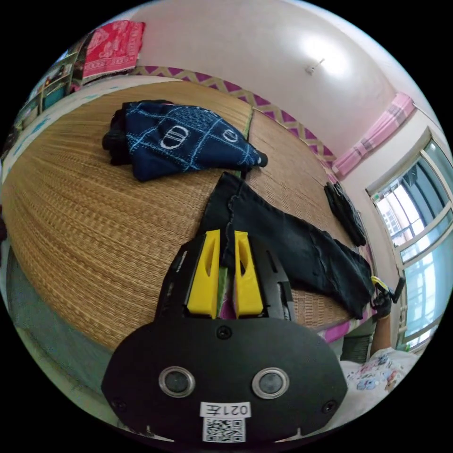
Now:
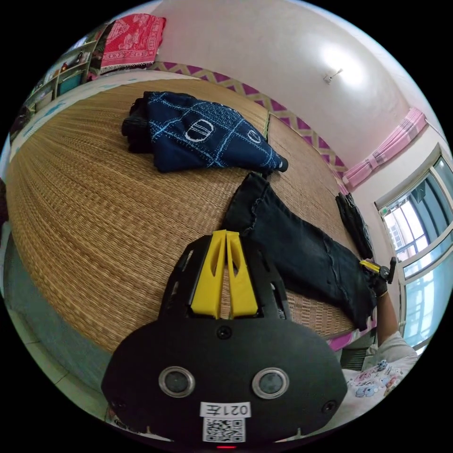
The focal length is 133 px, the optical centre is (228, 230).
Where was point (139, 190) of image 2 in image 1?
[122, 201]
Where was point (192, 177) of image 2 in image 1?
[170, 182]
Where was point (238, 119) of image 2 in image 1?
[213, 120]
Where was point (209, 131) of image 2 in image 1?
[183, 136]
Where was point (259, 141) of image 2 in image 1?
[235, 139]
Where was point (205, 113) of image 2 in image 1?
[180, 118]
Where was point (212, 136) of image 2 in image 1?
[186, 141]
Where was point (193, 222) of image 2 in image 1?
[172, 224]
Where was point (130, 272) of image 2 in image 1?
[119, 274]
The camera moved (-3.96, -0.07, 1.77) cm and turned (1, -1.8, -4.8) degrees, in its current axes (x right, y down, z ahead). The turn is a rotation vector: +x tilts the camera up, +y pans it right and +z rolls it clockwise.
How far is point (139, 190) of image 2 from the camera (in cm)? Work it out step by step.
In image 1: (122, 201)
Lens distortion: too large to triangulate
Depth by eye: about 20.7 cm
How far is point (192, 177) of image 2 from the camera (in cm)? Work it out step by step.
In image 1: (170, 182)
Lens distortion: too large to triangulate
Depth by eye: about 27.6 cm
